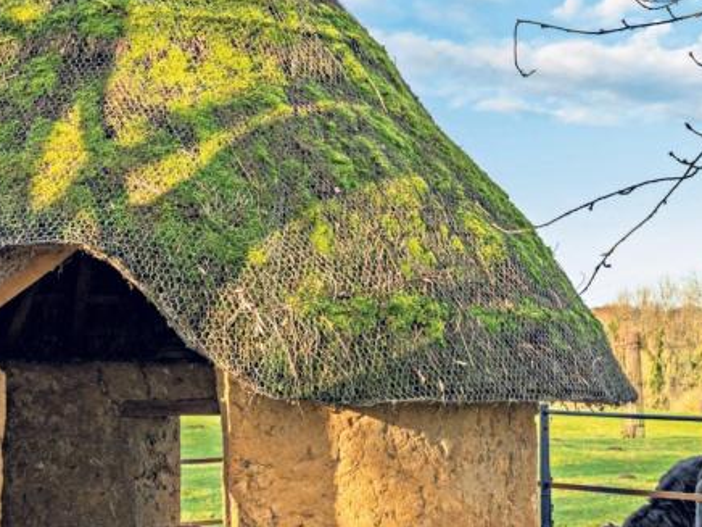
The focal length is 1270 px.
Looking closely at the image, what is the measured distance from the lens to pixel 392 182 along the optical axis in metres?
6.71

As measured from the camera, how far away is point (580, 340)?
681 cm

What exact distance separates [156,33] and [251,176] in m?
1.14

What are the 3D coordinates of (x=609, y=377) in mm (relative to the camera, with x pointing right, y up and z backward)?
(1400, -615, -6782)

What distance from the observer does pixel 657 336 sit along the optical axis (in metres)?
32.3

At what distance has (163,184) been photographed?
6310mm

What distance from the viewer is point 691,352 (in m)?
32.5

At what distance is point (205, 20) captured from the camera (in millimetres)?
7200

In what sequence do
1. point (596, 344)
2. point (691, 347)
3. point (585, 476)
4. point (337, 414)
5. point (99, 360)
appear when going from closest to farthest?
point (337, 414) → point (596, 344) → point (99, 360) → point (585, 476) → point (691, 347)

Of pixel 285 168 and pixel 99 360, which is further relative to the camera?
pixel 99 360

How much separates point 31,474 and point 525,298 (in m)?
3.63

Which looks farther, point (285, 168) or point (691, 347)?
point (691, 347)

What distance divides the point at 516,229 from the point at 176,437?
3291 millimetres

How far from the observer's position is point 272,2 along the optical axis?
7427 millimetres

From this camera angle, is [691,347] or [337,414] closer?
[337,414]

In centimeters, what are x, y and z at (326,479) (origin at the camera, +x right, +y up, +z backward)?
(-11, -100, -590)

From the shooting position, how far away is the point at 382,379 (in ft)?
19.1

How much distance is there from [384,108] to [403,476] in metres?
2.33

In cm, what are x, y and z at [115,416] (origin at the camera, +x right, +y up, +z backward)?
(-151, -101, -860)

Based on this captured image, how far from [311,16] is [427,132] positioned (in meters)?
0.90

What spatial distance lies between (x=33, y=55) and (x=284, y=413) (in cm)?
250

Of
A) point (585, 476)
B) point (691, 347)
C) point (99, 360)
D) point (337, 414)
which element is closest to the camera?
point (337, 414)

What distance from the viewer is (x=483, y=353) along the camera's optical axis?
241 inches
